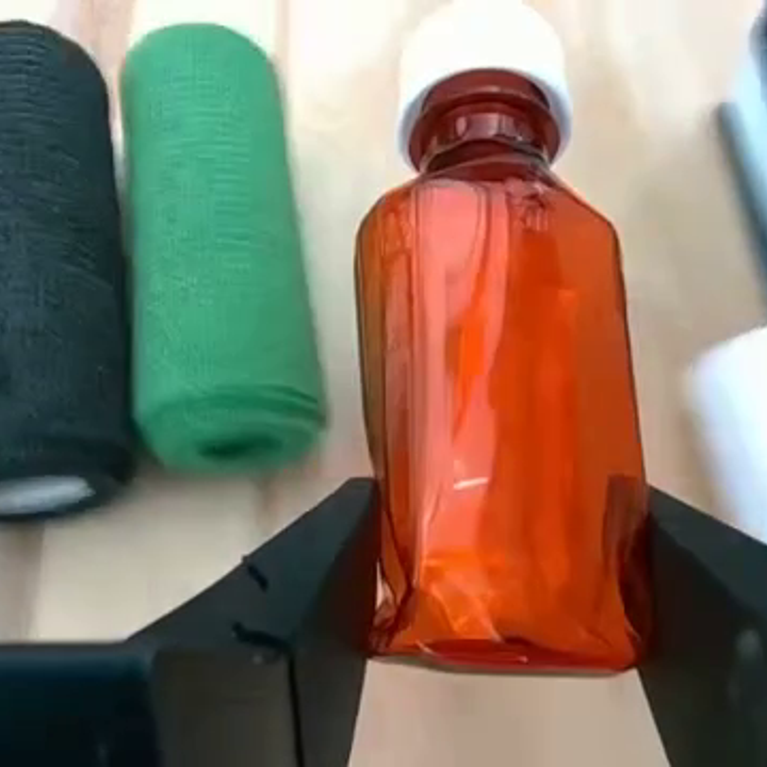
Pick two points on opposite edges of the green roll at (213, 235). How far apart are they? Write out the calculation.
Real size ≈ 3.9 cm
Edge pixels: (125, 239), (302, 231)
Size in the image = sqrt((302 - 125)^2 + (239 - 231)^2) = 177 px
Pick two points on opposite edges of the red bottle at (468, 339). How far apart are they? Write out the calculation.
Real size ≈ 3.8 cm
Edge pixels: (360, 344), (626, 334)
Size in the image = sqrt((626 - 360)^2 + (344 - 334)^2) = 266 px
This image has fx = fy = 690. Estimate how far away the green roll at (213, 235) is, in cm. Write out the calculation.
Depth = focal length * real size / size in the image = 690 * 3.9 / 177 = 15.2 cm
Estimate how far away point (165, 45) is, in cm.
16.8
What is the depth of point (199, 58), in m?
0.167
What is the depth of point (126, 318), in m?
0.148
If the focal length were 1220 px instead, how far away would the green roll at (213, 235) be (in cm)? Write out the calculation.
Depth = focal length * real size / size in the image = 1220 * 3.9 / 177 = 26.9 cm
